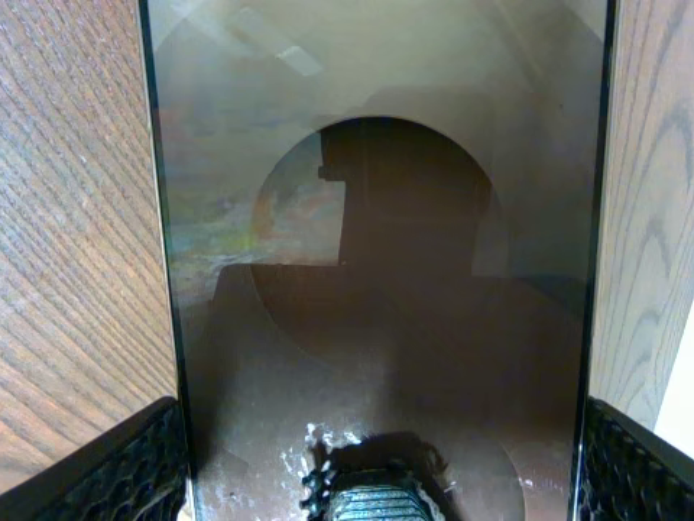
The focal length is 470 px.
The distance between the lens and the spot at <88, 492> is three inches.
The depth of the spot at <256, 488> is four inches.
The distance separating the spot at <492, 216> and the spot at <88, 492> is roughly three inches.
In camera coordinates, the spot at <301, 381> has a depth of three inches.
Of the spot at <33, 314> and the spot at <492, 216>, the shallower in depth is the spot at <492, 216>.
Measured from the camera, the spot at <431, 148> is three inches away.
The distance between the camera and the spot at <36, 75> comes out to six inches.
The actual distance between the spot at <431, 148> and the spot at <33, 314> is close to seven inches.
